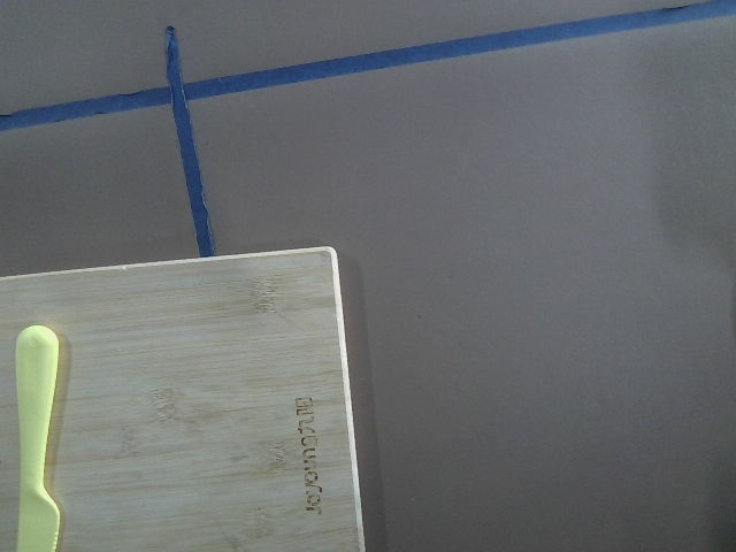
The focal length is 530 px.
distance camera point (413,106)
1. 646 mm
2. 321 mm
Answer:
2
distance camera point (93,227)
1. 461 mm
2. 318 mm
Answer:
2
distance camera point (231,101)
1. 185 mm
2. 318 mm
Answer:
2
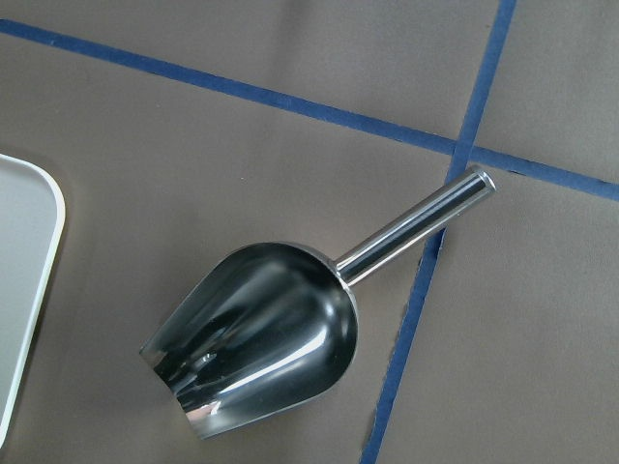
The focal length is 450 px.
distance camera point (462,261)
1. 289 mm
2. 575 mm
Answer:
1
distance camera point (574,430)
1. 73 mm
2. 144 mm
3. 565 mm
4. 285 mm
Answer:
4
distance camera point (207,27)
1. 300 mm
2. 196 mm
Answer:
1
